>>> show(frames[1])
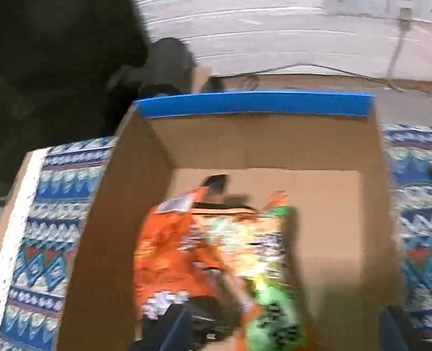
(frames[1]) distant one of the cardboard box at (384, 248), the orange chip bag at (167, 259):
orange chip bag
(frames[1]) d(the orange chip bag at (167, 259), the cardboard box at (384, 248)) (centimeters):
17.1
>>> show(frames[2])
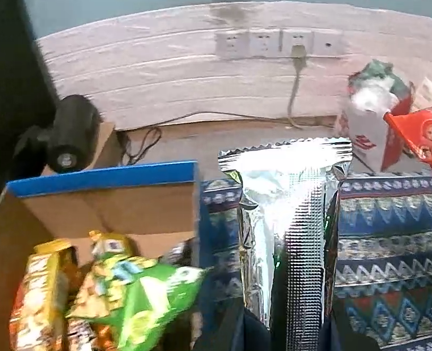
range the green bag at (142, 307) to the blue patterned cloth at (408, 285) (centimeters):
28.7
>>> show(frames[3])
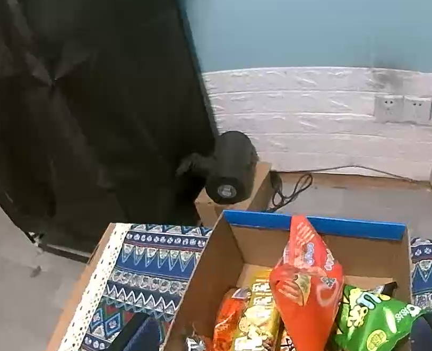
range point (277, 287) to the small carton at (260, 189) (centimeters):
79.5
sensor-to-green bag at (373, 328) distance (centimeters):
22.0
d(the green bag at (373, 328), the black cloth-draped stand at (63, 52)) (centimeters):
62.3
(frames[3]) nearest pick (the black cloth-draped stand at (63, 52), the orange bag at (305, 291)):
orange bag
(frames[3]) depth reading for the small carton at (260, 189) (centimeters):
101.0
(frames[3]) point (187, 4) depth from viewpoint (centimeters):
84.8
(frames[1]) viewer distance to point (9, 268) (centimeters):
37.7
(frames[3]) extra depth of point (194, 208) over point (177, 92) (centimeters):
15.6
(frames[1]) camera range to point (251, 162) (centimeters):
36.1
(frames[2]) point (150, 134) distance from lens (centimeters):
105.1
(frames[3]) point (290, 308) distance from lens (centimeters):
22.0
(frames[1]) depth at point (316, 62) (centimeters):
90.7
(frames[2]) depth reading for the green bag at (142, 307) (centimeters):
18.5
